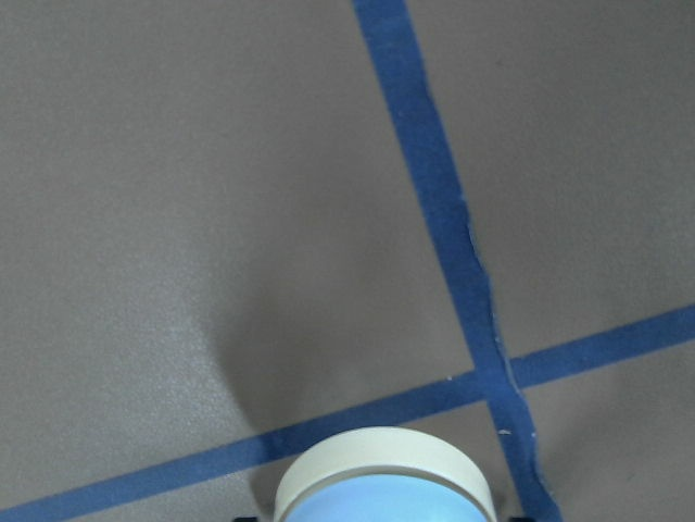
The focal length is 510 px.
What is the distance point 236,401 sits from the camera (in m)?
0.16

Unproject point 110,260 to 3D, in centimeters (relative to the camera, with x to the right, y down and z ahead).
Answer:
(-6.7, -0.1, 14.3)

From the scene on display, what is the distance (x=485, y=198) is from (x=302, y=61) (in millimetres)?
59

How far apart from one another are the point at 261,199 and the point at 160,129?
0.03 meters

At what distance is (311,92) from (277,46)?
1.3 centimetres

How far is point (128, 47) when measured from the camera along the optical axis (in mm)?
123

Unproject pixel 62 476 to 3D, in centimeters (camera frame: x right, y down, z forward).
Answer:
(-9.4, 7.0, 16.6)

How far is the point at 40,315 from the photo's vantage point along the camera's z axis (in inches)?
5.86

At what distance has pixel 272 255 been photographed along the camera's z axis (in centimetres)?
14.0

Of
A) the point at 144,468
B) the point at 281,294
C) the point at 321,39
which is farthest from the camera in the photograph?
the point at 144,468

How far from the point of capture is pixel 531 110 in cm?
12.8

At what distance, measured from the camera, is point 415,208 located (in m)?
0.14

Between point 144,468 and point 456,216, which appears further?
point 144,468

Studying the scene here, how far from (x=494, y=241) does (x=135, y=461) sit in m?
0.13

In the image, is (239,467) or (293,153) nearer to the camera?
(293,153)

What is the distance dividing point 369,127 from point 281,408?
8.8 cm

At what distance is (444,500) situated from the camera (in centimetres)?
12.1

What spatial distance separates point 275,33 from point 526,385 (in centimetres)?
11.9

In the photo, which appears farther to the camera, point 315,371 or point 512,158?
point 315,371

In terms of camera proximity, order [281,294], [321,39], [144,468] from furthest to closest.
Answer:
[144,468]
[281,294]
[321,39]

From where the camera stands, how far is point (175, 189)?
0.442ft

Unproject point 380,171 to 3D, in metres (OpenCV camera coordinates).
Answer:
(0.008, -0.024, 0.131)

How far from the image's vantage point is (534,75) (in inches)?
4.92
